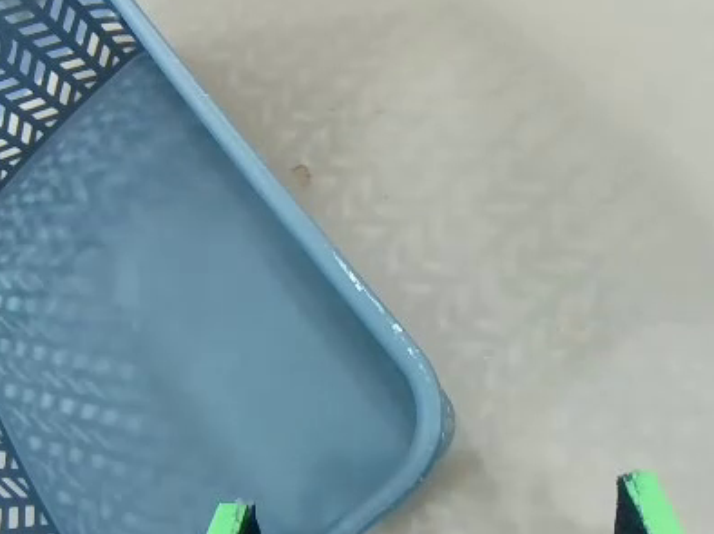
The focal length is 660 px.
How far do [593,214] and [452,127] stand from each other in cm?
7.7

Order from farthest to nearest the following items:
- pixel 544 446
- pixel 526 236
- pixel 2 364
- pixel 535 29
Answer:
pixel 2 364
pixel 535 29
pixel 526 236
pixel 544 446

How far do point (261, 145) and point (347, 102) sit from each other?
48 millimetres

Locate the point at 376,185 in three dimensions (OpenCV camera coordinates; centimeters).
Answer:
(0.9, -3.8, 30.2)

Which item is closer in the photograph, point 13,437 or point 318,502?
point 318,502

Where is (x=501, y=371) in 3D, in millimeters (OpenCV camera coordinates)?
(60, 44, 266)

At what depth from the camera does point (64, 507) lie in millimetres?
302

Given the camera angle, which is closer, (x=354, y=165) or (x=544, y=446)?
(x=544, y=446)

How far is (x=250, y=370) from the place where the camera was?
0.294m

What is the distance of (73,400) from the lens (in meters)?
0.315

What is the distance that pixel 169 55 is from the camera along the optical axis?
0.191 m

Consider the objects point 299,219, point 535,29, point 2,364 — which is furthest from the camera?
point 2,364

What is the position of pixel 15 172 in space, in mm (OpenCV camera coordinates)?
(-209, -59, 362)

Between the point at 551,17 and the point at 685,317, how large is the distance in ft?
0.525

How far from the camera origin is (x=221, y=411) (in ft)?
0.960

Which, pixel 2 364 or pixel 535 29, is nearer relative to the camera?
pixel 535 29

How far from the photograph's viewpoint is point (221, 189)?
1.048 ft

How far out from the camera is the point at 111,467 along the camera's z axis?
0.985 feet

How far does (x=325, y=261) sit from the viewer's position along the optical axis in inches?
6.29

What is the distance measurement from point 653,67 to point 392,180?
137mm

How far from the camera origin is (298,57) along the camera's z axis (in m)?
0.332

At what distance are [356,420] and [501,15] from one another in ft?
0.683
